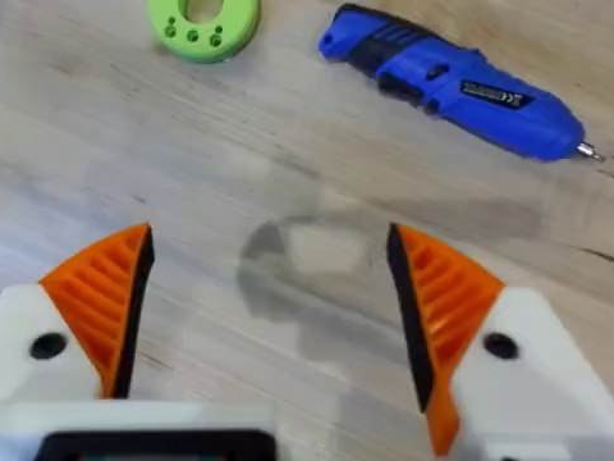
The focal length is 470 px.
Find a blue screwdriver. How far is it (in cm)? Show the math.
Position in the image: (438, 74)
Edges: (331, 26), (593, 146)
Apparent span = √((593 - 331)² + (146 - 26)²) = 288 px
Real span ≈ 22.1 cm
Distance from the camera = focal length × real span / apparent span = 470 × 22.1 / 288 = 36.1 cm
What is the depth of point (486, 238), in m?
0.377
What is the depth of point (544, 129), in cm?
32.8
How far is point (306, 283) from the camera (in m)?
0.395
